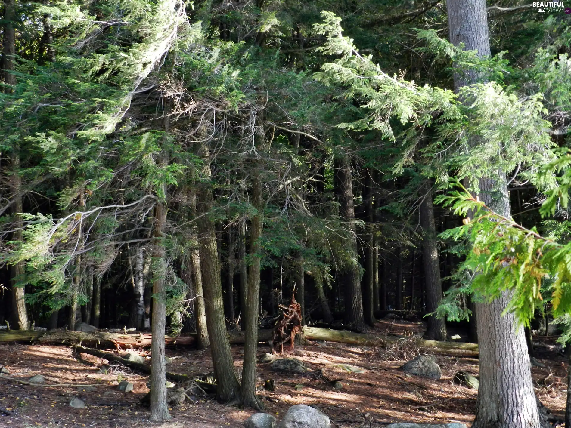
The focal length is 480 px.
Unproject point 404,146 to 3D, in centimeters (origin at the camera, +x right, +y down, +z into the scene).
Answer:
(242, -137, 978)

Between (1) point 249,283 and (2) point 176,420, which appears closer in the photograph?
(2) point 176,420

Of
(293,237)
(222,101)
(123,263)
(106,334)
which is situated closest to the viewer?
(222,101)

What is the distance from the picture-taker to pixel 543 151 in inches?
273

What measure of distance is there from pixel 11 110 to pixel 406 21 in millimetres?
8889

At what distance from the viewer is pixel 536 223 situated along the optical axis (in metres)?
10.6

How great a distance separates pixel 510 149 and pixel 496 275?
3.99 metres

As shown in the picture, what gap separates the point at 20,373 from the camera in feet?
32.5

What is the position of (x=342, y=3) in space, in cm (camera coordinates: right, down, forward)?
(132, -485, 1113)

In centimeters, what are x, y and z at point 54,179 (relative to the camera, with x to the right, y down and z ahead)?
(-527, -78, 1099)

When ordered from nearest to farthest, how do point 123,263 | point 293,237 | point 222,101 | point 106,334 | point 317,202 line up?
point 222,101, point 293,237, point 317,202, point 106,334, point 123,263

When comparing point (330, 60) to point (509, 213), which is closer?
point (509, 213)

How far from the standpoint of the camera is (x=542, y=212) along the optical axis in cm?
321

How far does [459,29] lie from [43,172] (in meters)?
7.57

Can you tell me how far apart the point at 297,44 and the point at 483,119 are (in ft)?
21.5

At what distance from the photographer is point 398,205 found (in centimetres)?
1104

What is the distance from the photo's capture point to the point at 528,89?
324 inches

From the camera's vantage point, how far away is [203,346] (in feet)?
43.3

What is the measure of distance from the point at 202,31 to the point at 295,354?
28.7ft

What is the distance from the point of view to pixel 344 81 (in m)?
7.84

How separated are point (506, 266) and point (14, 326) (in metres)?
13.4

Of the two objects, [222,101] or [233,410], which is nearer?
[222,101]

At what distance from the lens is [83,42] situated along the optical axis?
7.13m
